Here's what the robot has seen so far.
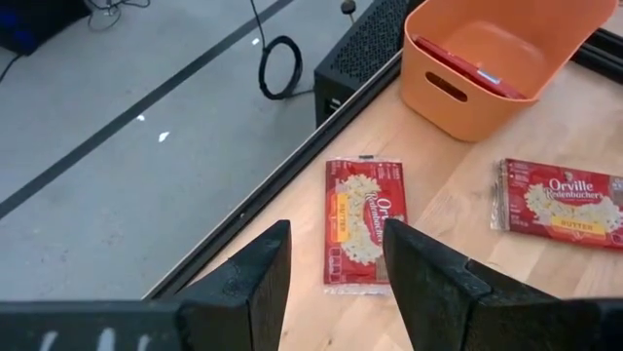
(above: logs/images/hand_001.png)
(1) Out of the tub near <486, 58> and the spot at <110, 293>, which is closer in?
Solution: The tub near <486, 58>.
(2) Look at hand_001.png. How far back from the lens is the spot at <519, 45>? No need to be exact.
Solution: 21 inches.
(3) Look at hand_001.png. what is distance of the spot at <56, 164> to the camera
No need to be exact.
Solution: 56 inches.
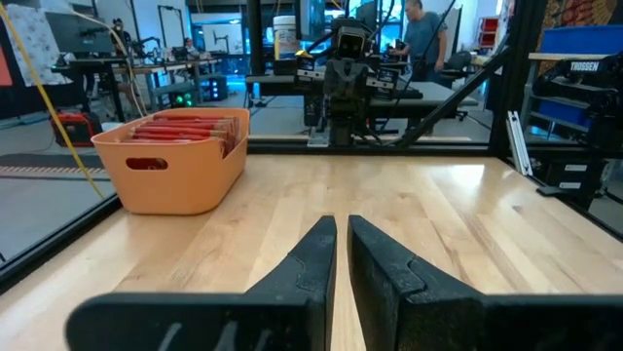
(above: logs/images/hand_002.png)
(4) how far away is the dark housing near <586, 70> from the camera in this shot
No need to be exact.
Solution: 27 inches.
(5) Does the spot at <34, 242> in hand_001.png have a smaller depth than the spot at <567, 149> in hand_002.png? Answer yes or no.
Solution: No.
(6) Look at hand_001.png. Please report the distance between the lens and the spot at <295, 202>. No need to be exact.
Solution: 16 inches.
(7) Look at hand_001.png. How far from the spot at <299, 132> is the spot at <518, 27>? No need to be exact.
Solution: 40 inches.
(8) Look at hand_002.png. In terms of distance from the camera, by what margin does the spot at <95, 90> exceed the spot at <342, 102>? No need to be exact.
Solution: 141 inches.
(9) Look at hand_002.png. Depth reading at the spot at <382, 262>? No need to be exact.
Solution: 3 inches.
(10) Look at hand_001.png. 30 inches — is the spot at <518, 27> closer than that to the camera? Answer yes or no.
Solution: Yes.
